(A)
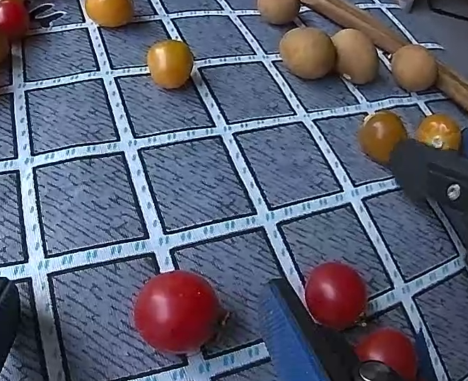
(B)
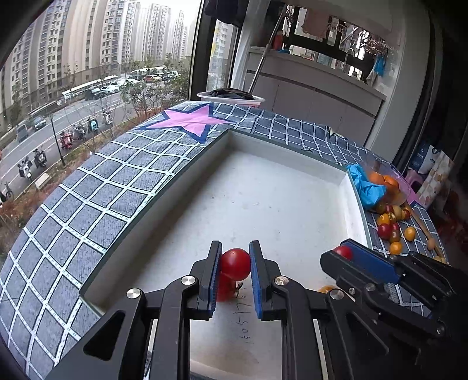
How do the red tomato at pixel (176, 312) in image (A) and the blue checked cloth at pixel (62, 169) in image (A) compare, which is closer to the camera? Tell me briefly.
That's the red tomato.
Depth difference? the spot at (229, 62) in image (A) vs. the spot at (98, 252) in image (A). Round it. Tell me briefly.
Estimated 7 centimeters.
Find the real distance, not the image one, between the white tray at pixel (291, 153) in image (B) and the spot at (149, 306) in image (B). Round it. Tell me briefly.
My estimate is 27 centimeters.
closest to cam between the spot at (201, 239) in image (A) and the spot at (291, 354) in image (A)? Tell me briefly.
Pretty sure it's the spot at (291, 354) in image (A).
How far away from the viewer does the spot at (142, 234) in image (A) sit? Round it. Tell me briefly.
Around 14 centimeters.
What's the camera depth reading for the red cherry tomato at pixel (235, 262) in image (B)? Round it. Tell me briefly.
The depth is 10 centimeters.
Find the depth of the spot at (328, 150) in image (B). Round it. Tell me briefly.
38 centimeters, roughly.
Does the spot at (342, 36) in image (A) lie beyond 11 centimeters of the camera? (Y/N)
Y.
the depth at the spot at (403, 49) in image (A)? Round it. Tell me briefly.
It's roughly 21 centimeters from the lens.
